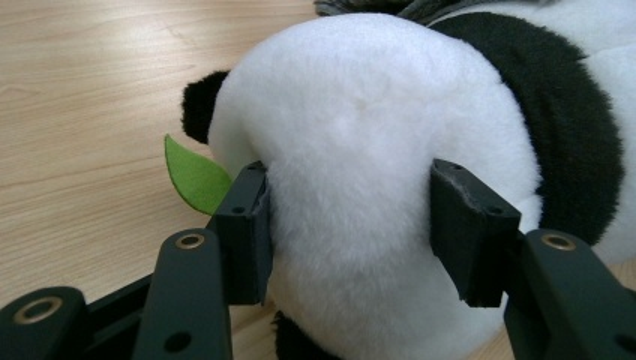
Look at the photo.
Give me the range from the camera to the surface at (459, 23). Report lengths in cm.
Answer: 13.0
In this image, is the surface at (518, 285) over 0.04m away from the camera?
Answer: Yes.
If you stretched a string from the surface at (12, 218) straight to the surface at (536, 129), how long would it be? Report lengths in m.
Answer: 0.211
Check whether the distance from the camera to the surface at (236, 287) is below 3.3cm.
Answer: No.
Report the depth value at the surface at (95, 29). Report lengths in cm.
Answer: 22.8
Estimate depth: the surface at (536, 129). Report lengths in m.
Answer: 0.098
